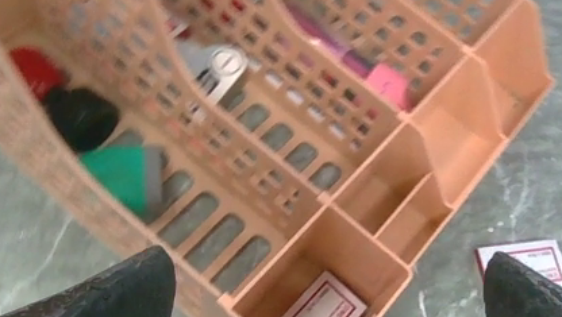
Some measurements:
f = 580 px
Less than 68 centimetres between the lens and point (434, 266)? True or false?
=> True.
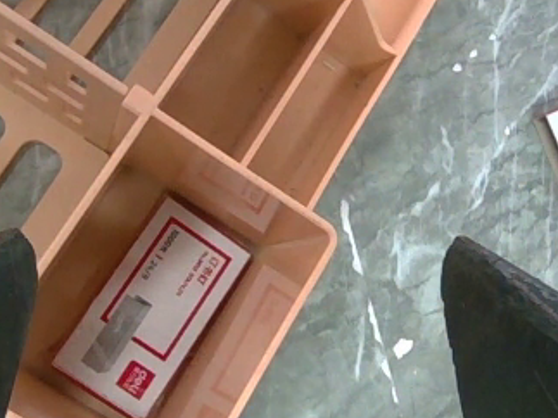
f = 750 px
Less than 20 centimetres between the lens and point (520, 240)? True or false?
=> False.
